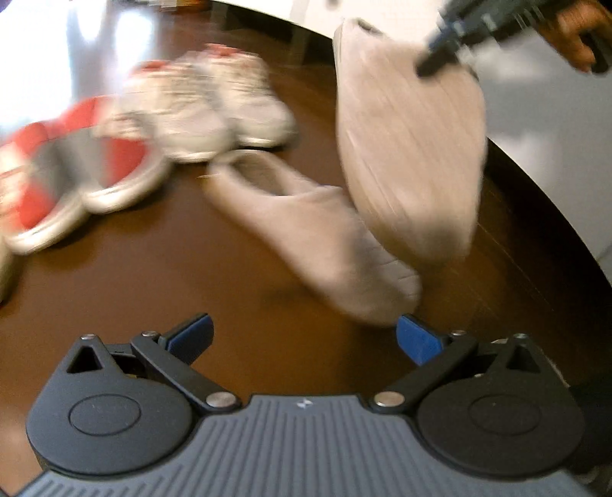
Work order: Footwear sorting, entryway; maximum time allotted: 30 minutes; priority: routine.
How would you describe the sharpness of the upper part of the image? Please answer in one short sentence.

The upper part of the image is noticeably blurred.

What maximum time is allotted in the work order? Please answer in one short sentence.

The maximum time allotted is 30 minutes.

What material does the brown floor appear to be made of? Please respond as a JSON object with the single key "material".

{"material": "wood"}

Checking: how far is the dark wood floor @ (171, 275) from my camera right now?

0.270 m

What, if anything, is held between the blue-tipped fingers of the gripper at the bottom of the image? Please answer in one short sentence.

Nothing is held between the blue-tipped fingers.

